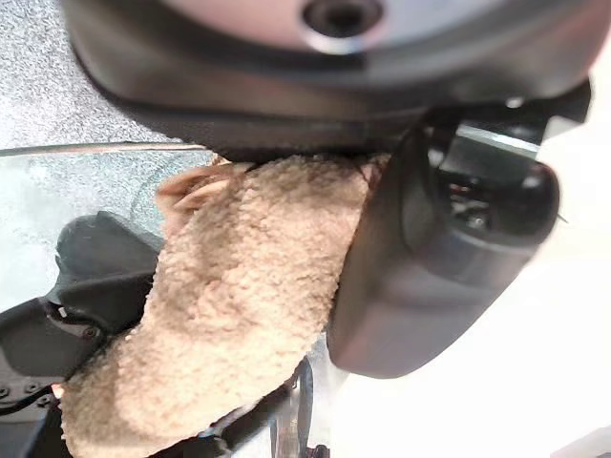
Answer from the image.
Estimate the camera's range to point (290, 135). Measure in m. No need to be exact. Format: JSON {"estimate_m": 0.07}
Which one's further back, point (261, 137) or point (99, 197)? Format: JSON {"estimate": "point (99, 197)"}
Figure out whether point (282, 75) or point (70, 378) is nearer the camera. Format: JSON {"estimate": "point (282, 75)"}
Estimate how far from the lens point (15, 72) is. Measure in m. No need to be exact. Format: JSON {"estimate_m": 0.46}
Find the distance between point (40, 185) and the camera. Measure in m. No need to be exact. Format: JSON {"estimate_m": 0.57}
How distant is point (261, 137) from point (15, 72) in m? No need to be exact. Format: JSON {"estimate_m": 0.68}
